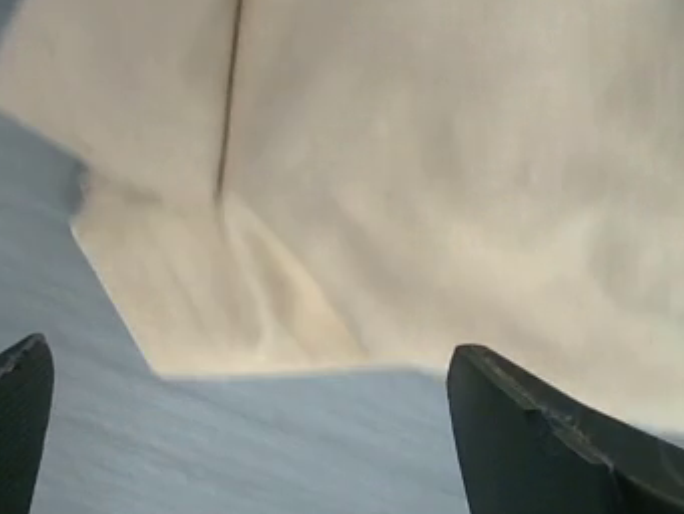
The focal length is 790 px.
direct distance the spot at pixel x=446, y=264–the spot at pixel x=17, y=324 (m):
0.141
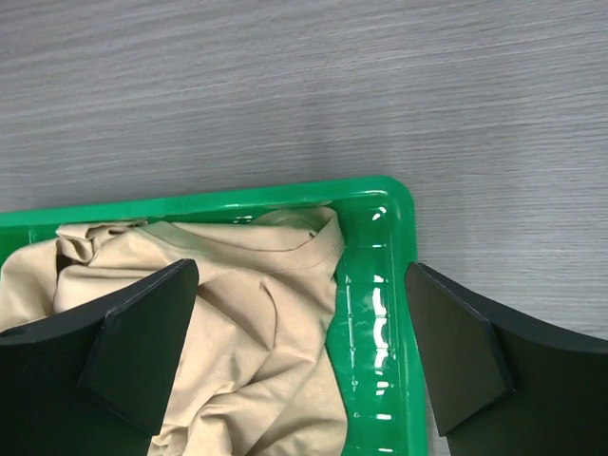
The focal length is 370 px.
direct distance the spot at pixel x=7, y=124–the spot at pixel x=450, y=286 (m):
0.427
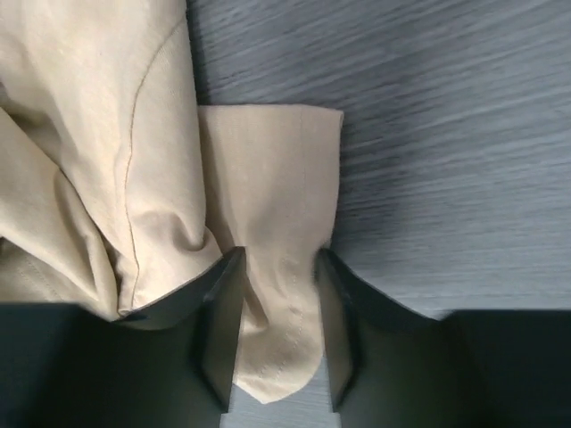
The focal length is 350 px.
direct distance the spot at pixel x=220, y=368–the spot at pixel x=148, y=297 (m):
0.111
